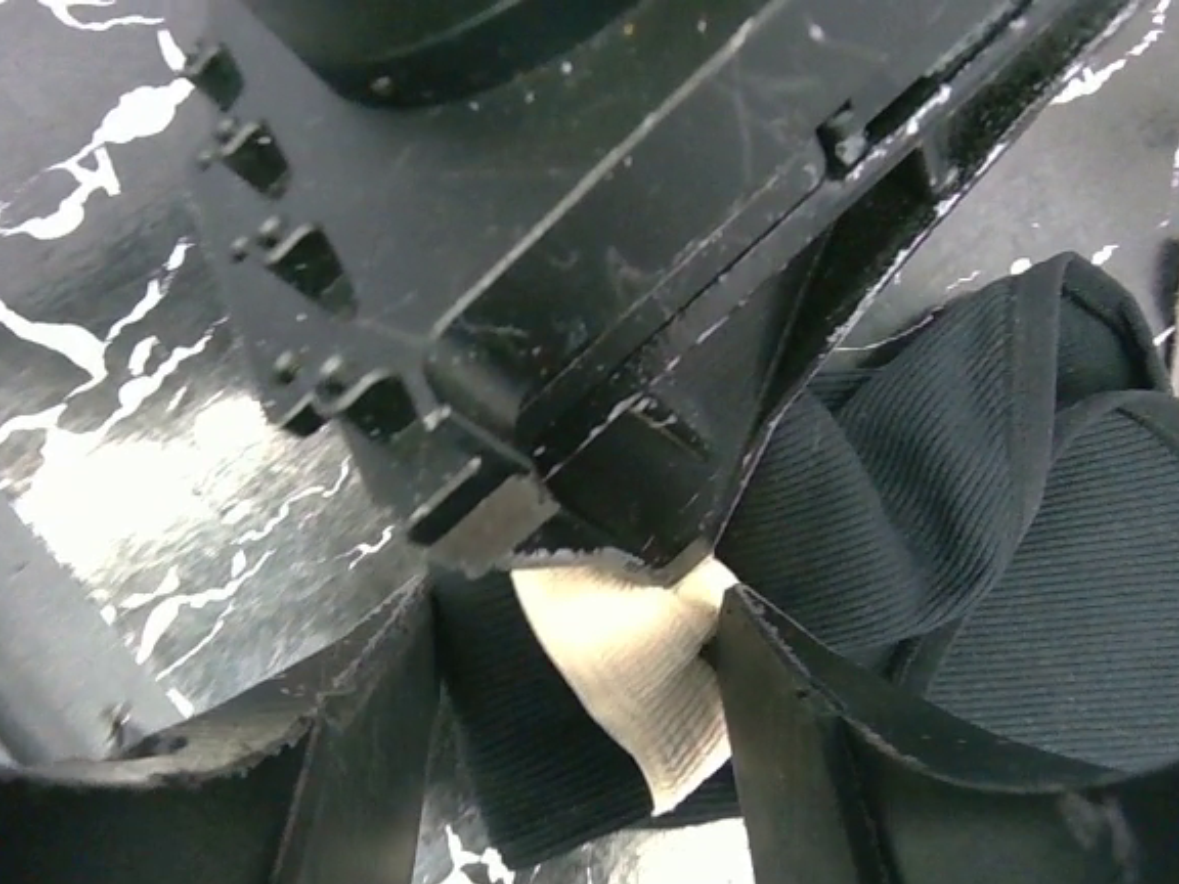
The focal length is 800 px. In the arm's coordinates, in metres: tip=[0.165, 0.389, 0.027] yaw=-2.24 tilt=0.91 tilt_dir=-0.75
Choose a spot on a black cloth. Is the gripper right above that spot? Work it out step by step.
Black cloth: pixel (991, 512)
Where the gripper would land: (577, 604)
Offset right in the picture ≈ 0.075 m
Offset up in the picture ≈ 0.016 m
Picture right, in the arm's axes = (cos(yaw), sin(yaw)) = (cos(-2.24), sin(-2.24)) = (-0.620, -0.784)
Picture up, in the arm's axes = (-sin(yaw), cos(yaw)) = (0.784, -0.620)
Move = offset right · picture right + offset up · picture up = 0.075 · (-0.620, -0.784) + 0.016 · (0.784, -0.620) = (-0.034, -0.069) m
Goal = tip + move = (0.165, 0.389) + (-0.034, -0.069) = (0.131, 0.320) m
Length of the move = √((-0.034)² + (-0.069)²) = 0.077 m
Lined up (within 0.02 m)? 0.077 ≥ 0.02, so no
